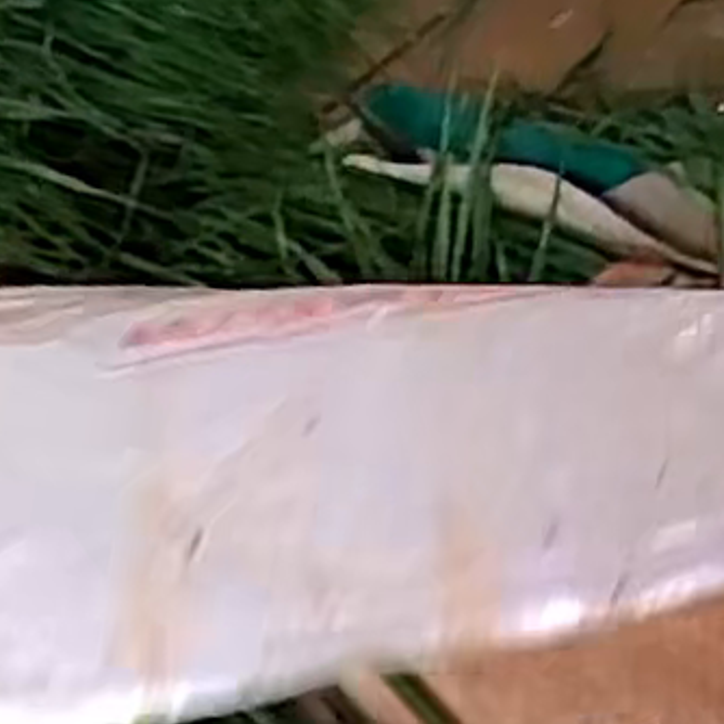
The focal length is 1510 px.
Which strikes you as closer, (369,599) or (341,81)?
(369,599)

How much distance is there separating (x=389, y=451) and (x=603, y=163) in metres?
0.41

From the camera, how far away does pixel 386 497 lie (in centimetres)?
61.1

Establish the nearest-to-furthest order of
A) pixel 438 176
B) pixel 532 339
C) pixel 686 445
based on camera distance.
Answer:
1. pixel 686 445
2. pixel 532 339
3. pixel 438 176

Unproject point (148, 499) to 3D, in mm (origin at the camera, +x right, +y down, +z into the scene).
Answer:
(-86, 55, 639)

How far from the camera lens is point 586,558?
570 mm

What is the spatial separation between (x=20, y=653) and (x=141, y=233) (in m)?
0.45

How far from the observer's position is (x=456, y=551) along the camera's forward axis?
1.917 ft

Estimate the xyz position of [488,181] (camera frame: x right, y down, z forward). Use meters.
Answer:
(0.083, -0.119, 0.987)

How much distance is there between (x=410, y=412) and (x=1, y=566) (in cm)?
17.3

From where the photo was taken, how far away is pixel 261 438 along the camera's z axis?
2.127 ft

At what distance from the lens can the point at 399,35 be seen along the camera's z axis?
54.69 inches

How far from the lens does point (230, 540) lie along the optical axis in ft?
2.03

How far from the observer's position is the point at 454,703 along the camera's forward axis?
649 millimetres

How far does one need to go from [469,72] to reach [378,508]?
2.642ft

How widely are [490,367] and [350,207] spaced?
372 millimetres

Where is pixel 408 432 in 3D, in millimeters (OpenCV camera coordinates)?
(20, 28, 626)

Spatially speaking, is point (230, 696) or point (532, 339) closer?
point (230, 696)

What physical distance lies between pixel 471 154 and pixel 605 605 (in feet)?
1.70

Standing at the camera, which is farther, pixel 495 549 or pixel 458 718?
pixel 458 718

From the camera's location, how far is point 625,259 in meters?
0.87

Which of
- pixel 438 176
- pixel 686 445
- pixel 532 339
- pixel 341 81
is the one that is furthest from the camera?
pixel 341 81

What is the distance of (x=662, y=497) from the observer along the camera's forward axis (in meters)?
0.57
